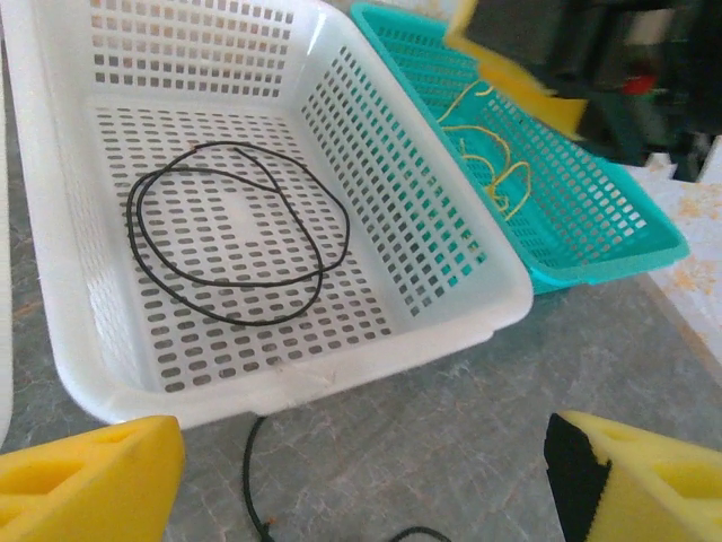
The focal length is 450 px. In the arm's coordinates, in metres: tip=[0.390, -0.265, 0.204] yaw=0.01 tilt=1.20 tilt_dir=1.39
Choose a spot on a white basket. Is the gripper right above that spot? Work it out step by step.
White basket: pixel (124, 84)
Where the gripper would land: below the image
Offset right in the image ≈ -0.143 m
Offset up in the image ≈ 0.323 m
Image right, in the arm's axes = (cos(yaw), sin(yaw)) = (cos(0.01), sin(0.01)) = (1.000, 0.010)
Image up, in the arm's axes = (-sin(yaw), cos(yaw)) = (-0.010, 1.000)
Move = offset right × image right + offset up × image up = -0.143 × (1.000, 0.010) + 0.323 × (-0.010, 1.000) = (-0.146, 0.322) m
Goal = tip + move = (0.390, -0.265) + (-0.146, 0.322) = (0.244, 0.057) m
Distance to move = √((-0.146)² + 0.322²) = 0.354 m
Lined up (within 0.02 m)? 0.354 ≥ 0.02, so no
